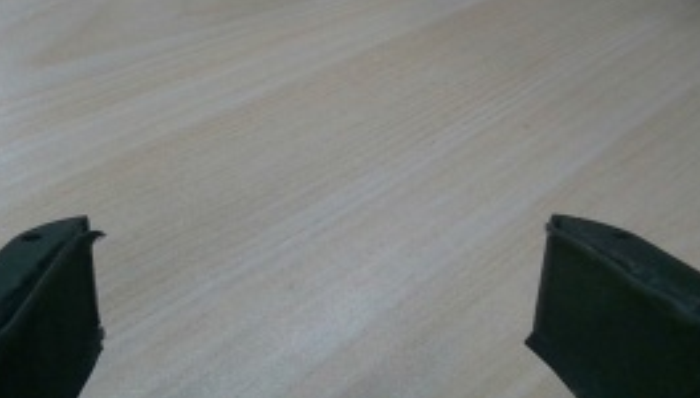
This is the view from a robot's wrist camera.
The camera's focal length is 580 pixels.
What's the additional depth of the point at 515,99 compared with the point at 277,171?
4.3 centimeters
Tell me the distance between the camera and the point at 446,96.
20.0 centimeters
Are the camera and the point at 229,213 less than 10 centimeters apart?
no
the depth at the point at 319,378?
12.4 centimeters
